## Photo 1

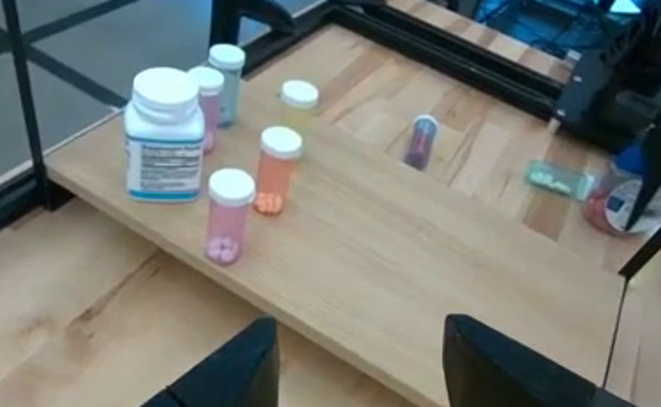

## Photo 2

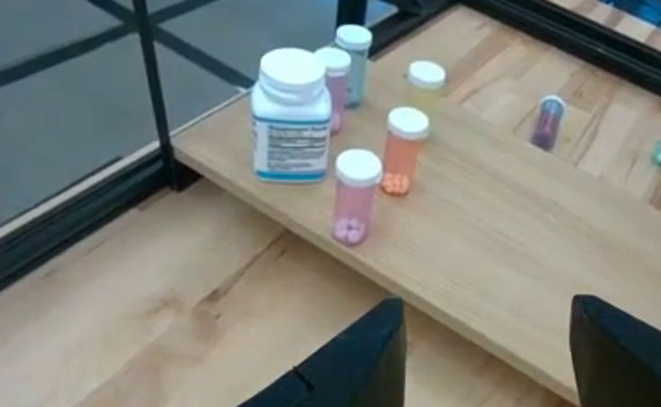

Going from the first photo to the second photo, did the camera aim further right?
no
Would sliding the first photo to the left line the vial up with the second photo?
no
